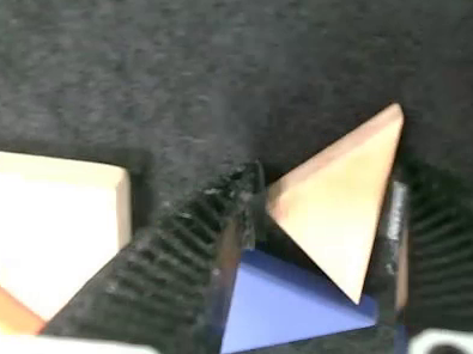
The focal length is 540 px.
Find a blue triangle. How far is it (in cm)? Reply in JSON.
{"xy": [285, 305], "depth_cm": 12.7}
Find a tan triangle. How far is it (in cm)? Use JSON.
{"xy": [338, 205], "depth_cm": 11.4}
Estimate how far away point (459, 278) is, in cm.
9.1
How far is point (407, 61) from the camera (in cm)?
10.5
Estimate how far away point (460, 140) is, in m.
0.112
